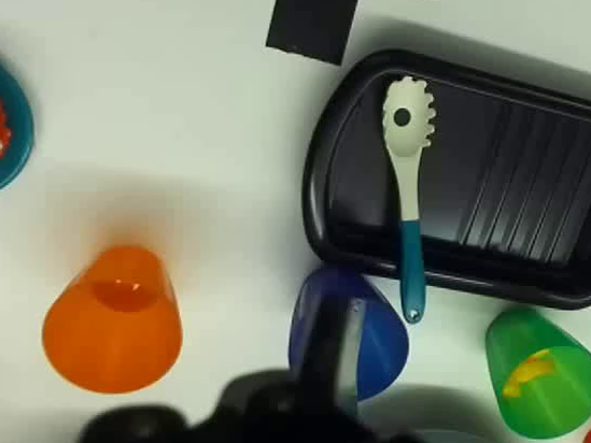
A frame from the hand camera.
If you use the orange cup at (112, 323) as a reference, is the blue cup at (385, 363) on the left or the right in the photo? right
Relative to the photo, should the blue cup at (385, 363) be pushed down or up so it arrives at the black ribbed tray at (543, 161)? up
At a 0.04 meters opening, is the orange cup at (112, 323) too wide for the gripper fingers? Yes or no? yes
